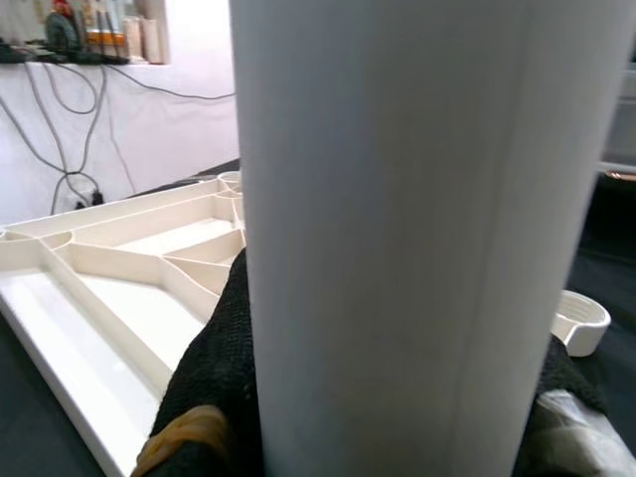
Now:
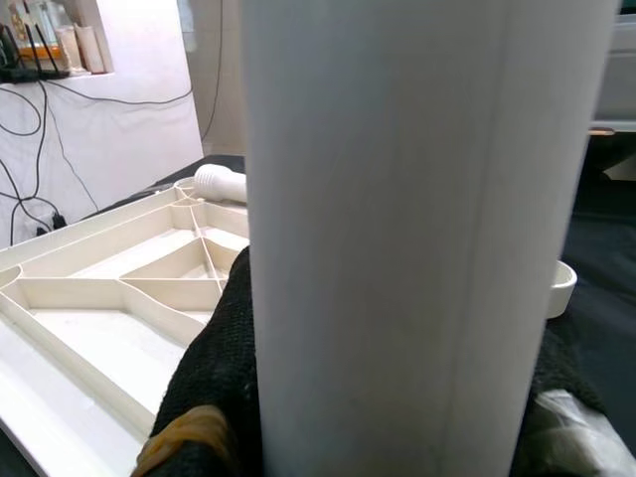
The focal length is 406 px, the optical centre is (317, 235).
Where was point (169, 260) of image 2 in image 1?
[208, 246]
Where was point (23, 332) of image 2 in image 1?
[69, 292]
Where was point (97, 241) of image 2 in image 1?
[142, 219]
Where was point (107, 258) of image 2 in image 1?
[149, 237]
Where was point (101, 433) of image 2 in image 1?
[133, 395]
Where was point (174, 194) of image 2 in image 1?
[216, 185]
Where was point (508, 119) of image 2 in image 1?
out of view
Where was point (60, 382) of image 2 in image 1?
[99, 342]
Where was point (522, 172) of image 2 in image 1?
out of view
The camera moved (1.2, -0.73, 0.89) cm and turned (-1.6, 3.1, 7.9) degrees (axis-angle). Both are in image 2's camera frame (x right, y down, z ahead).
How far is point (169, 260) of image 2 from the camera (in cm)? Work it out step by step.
Match in image 1: (208, 246)
Lens distortion: small
With the camera's turn undone = (208, 246) rotated by (1.6, -3.1, -7.9) degrees = (186, 251)
Parallax in x = 186 - 169 = 17 px
Pixels from centre = 186 - 317 = -131 px
Depth = (focal length * move right - pixels from centre * move ahead) / parallax = (406 * 1.2 - (-131) * 0.89) / 17 = (487.2 - (-116.59)) / 17 = 603.79 / 17 = 35.5 cm
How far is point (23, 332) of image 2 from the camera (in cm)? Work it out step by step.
Match in image 1: (69, 292)
Lens distortion: small
With the camera's turn undone = (69, 292) rotated by (1.6, -3.1, -7.9) degrees = (49, 318)
Parallax in x = 49 - 23 = 26 px
Pixels from centre = 49 - 317 = -268 px
Depth = (focal length * move right - pixels from centre * move ahead) / parallax = (406 * 1.2 - (-268) * 0.89) / 26 = (487.2 - (-238.52)) / 26 = 725.72 / 26 = 27.9 cm
